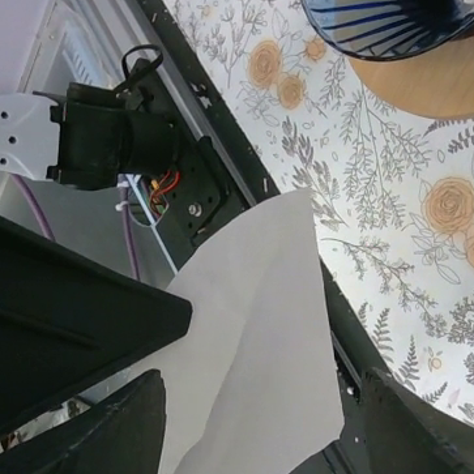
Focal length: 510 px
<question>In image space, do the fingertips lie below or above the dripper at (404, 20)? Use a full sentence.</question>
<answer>The fingertips appear below the dripper at (404, 20) in the picture.</answer>
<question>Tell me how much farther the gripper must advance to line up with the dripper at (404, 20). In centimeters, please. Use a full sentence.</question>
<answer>In the gripper's forward direction, the gap from the tips to the dripper at (404, 20) measures 14.6 cm.</answer>
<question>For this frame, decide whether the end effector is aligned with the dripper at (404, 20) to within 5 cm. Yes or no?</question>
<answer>no</answer>
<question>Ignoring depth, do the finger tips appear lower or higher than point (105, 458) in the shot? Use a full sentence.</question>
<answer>In the shot, the finger tips appear higher than point (105, 458).</answer>
